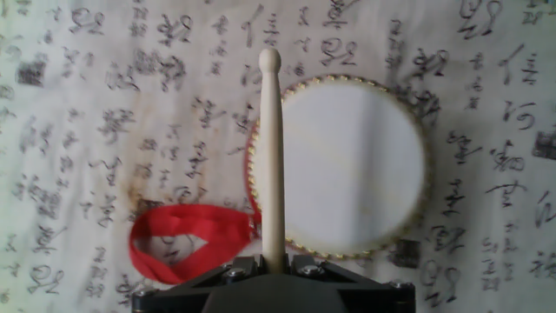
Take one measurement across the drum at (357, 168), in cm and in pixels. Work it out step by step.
Physical size ≈ 15.8 cm
Endpoints: (355, 78), (359, 257)
Apparent size = √((359 - 355)² + (257 - 78)²) = 179 px
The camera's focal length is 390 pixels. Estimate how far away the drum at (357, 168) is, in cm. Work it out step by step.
Distance from the camera = focal length × physical size / apparent size = 390 × 15.8 / 179 = 34.4 cm
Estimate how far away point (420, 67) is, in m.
0.453
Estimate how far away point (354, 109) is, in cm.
34.5
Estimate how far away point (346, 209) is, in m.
0.341
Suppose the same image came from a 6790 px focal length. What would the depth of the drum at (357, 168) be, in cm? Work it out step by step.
Distance from the camera = focal length × physical size / apparent size = 6790 × 15.8 / 179 = 599.3 cm
